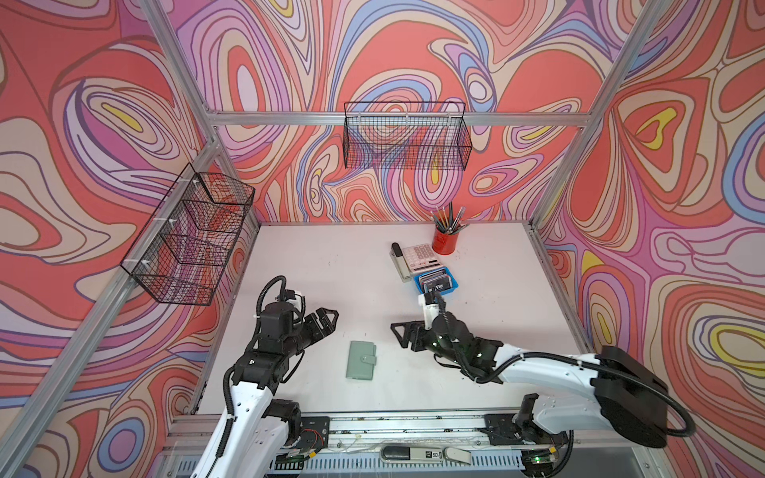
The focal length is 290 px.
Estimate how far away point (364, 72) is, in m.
0.857
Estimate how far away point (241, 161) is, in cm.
104.4
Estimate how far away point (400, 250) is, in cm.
108.3
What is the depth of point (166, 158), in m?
0.768
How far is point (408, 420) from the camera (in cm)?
77.8
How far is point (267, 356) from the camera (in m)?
0.552
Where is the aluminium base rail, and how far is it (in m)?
(356, 443), 0.738 m
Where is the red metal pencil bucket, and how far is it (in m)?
(442, 242), 1.076 m
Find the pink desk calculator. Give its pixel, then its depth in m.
(424, 257), 1.101 m
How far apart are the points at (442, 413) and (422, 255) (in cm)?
53.6
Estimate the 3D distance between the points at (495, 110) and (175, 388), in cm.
123.7
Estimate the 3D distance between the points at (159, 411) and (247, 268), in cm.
50.2
